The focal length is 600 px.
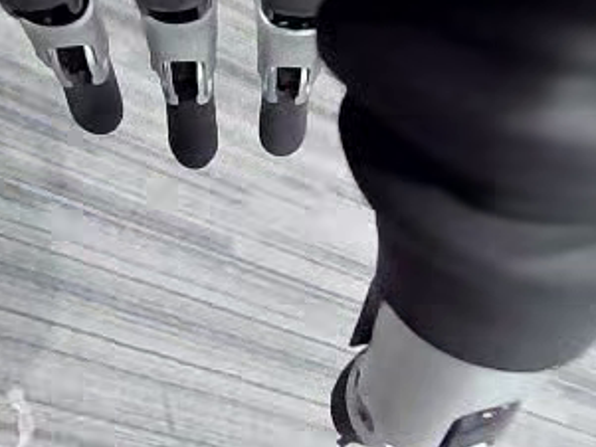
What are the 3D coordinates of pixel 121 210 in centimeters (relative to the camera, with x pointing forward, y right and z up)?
(61.4, -18.6, 1.3)

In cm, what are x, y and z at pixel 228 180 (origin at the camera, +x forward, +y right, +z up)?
(66.9, -7.9, 4.8)

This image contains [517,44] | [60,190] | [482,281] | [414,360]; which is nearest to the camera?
[517,44]

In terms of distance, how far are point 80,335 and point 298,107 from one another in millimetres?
483

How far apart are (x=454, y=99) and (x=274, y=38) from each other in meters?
0.097

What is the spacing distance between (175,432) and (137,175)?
0.908ft

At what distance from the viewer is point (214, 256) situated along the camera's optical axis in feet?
2.149

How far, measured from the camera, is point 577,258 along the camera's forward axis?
0.074m

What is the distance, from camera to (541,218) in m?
0.070

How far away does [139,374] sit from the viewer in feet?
1.999

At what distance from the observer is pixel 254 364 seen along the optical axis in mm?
666

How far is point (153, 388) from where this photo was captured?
2.017ft

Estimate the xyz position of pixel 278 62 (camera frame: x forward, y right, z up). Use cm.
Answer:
(16.1, -0.5, 4.4)

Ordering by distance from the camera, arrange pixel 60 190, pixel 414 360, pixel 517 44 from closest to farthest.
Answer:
pixel 517 44
pixel 414 360
pixel 60 190

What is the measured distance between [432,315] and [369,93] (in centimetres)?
3.7

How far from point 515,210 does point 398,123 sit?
0.017 m

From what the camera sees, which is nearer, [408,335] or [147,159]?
[408,335]

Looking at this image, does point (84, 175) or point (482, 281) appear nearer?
point (482, 281)

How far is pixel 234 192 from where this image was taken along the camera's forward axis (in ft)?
2.202

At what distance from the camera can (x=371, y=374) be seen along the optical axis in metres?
0.121

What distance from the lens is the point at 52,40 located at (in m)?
0.137

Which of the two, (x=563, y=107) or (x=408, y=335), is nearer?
(x=563, y=107)

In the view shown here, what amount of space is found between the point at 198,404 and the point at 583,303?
0.603m
